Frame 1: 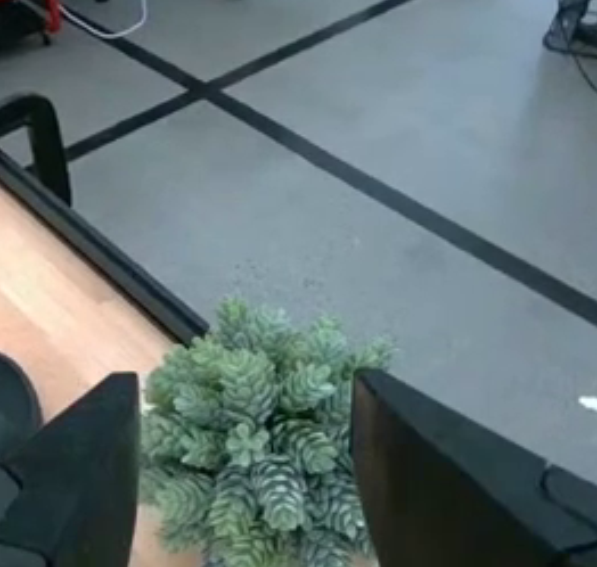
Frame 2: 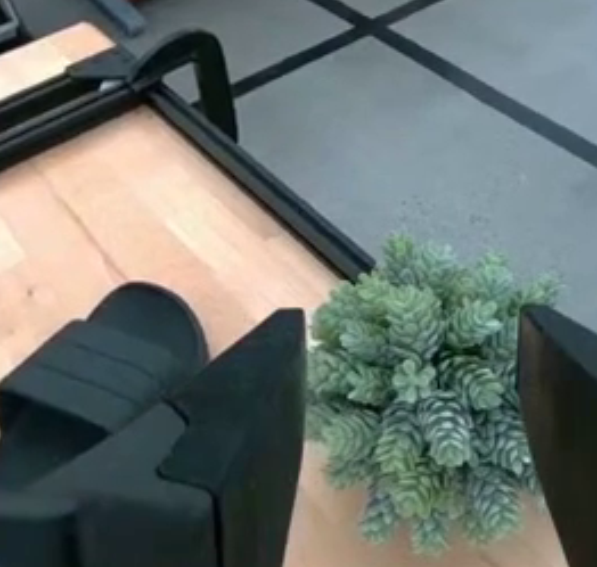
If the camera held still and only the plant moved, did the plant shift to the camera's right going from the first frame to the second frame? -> yes
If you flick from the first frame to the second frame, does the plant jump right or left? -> right
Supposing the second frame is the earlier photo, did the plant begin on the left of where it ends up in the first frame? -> no
